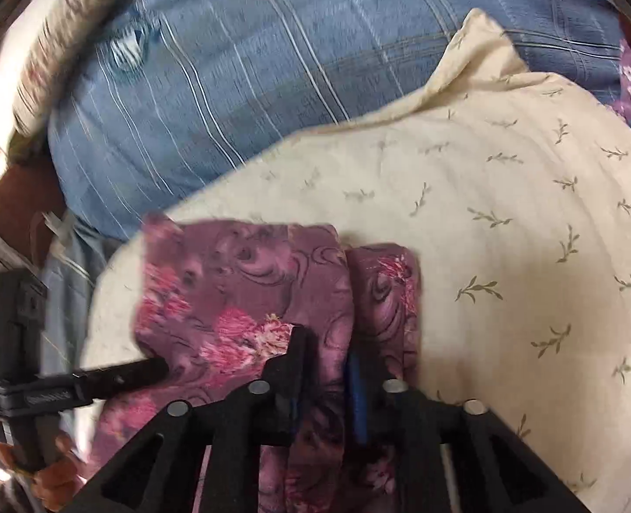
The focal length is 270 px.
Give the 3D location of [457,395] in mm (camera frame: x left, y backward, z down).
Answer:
(-63, -96, 62)

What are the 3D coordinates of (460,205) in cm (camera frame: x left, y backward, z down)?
(-8.7, -14.4, -3.2)

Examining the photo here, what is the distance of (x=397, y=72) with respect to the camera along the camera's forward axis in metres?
0.223

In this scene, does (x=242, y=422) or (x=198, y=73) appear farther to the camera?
(x=198, y=73)

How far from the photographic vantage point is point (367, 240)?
17.4 centimetres

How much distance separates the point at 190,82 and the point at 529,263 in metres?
0.412

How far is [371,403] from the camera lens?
0.072 metres

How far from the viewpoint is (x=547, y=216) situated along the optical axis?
111 mm

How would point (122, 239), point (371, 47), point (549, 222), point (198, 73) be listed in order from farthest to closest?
point (122, 239)
point (198, 73)
point (371, 47)
point (549, 222)

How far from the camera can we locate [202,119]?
0.312 m

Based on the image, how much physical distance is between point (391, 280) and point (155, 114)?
1.358 ft

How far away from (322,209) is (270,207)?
0.057 m

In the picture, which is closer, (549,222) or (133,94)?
(549,222)

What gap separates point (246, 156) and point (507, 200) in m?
0.311

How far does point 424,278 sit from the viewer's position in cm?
13.7

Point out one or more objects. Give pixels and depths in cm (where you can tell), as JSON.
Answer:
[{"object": "cream pillow", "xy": [514, 228], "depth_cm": 12.0}, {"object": "cloth", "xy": [239, 281]}]

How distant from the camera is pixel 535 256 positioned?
107mm

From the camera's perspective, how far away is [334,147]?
247mm
